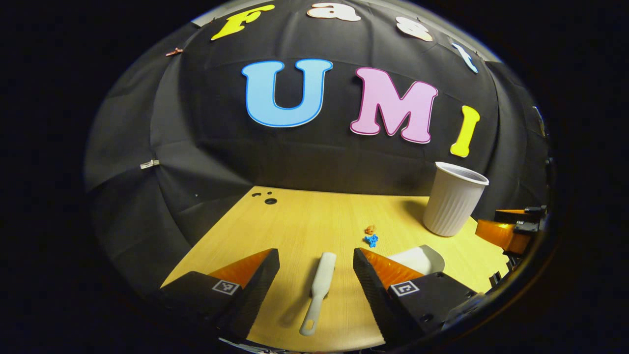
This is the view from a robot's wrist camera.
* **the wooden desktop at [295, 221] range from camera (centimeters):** 50.2
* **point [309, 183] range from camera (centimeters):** 67.7
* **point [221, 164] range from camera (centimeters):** 61.7
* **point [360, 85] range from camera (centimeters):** 44.0
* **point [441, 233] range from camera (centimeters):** 39.0
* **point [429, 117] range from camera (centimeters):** 47.1
